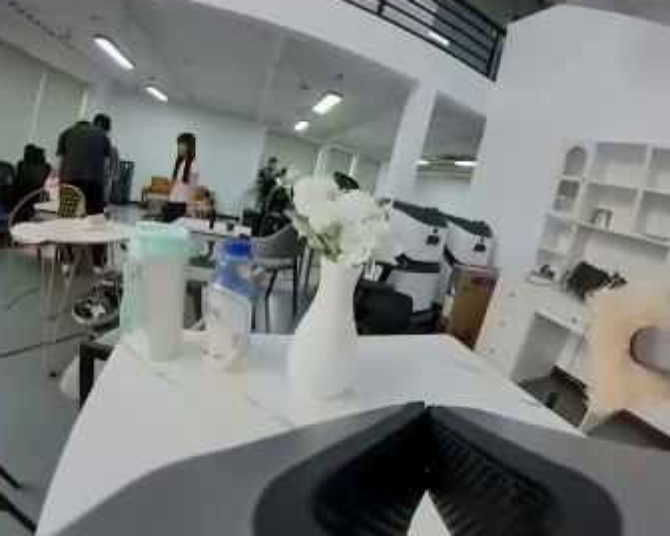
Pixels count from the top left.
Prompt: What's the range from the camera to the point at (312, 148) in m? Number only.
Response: 5.57

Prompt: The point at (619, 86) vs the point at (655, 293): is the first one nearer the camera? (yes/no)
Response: No.

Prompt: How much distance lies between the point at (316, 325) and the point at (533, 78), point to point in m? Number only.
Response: 3.52

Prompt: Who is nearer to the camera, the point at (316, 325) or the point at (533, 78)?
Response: point at (316, 325)

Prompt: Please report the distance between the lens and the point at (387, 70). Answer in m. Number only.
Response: 2.75

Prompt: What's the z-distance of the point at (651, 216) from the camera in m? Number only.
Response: 1.30

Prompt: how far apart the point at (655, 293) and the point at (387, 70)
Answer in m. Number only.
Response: 3.36

